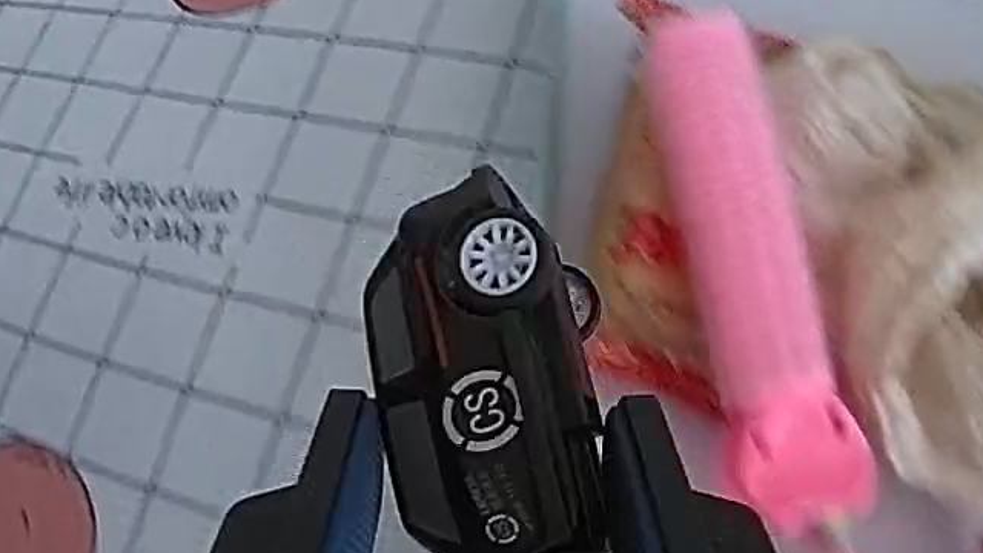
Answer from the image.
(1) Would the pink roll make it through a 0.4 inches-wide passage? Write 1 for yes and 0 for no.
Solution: 0
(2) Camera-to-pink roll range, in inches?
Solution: 6.9
